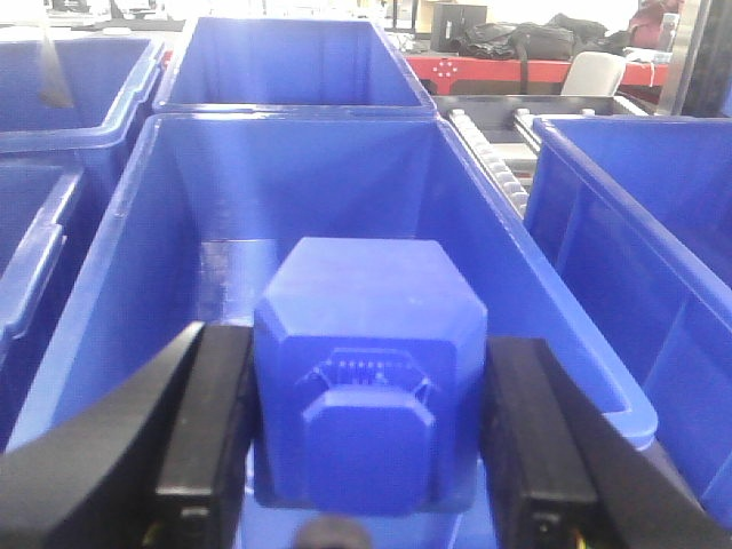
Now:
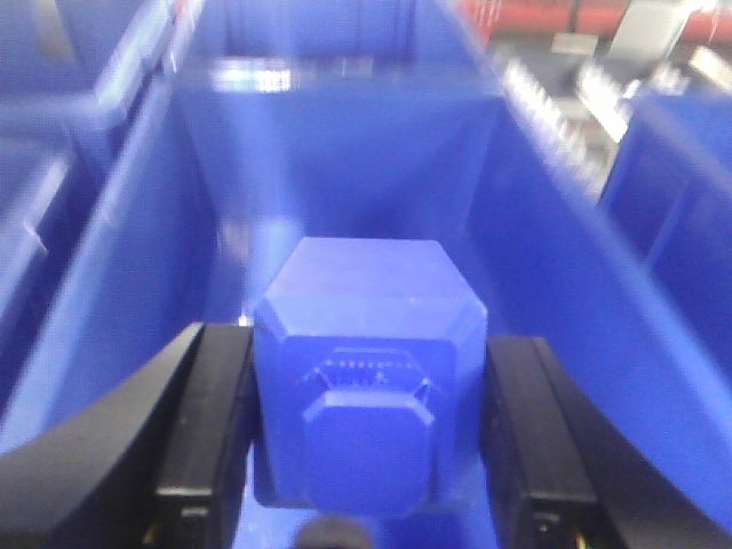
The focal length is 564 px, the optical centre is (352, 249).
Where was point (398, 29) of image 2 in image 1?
[357, 79]
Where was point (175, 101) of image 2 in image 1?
[164, 133]
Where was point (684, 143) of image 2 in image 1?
[580, 155]
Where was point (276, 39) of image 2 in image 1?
[250, 90]
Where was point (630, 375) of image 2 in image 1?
[528, 322]
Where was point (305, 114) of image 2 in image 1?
[274, 143]
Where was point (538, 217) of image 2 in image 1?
[464, 216]
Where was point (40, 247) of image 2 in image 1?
[60, 240]
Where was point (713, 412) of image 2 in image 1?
[575, 331]
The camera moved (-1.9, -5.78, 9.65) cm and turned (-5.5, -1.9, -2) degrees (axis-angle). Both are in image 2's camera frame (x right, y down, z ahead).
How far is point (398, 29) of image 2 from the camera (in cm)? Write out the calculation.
Same point in image 1: (357, 79)
Lens distortion: small
Corrected for the turn = (357, 79) rotated by (5.5, 1.9, 2) degrees = (383, 18)
Parallax in x = 383 - 398 = -15 px
Pixels from centre = 383 - 352 = 31 px
Depth = (focal length * move right - pixels from centre * move ahead) / parallax = (564 * (-1.9) - 31 * 9.65) / (-15) = (-1071.6 - 299.15) / (-15) = -1370.75 / (-15) = 91.4 cm
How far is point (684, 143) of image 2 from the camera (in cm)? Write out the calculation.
Same point in image 1: (580, 155)
Lens distortion: small
Corrected for the turn = (580, 155) rotated by (5.5, 1.9, 2) degrees = (611, 105)
Parallax in x = 611 - 684 = -73 px
Pixels from centre = 611 - 352 = 259 px
Depth = (focal length * move right - pixels from centre * move ahead) / parallax = (564 * (-1.9) - 259 * 9.65) / (-73) = (-1071.6 - 2499.35) / (-73) = -3570.95 / (-73) = 48.9 cm
